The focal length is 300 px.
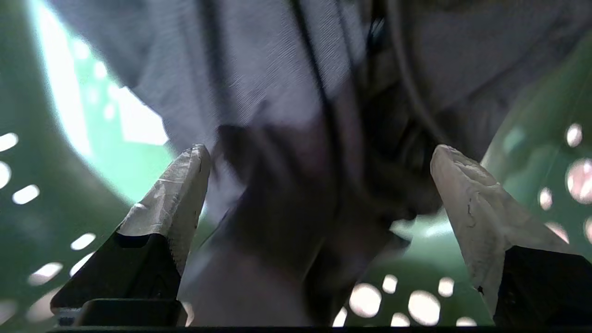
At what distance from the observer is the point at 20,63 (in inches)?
7.44

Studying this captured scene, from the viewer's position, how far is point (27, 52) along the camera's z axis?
0.611 feet

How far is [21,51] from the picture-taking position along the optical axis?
18.6 centimetres

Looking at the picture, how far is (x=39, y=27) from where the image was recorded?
7.12 inches
